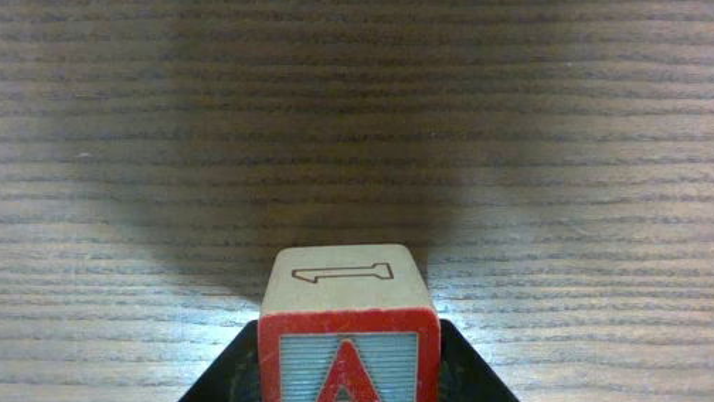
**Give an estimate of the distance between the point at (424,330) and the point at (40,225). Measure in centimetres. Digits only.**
8.4

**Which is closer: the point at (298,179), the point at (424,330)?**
point at (424,330)

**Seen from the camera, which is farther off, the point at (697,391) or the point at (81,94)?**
point at (697,391)

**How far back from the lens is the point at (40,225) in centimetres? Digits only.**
9.7

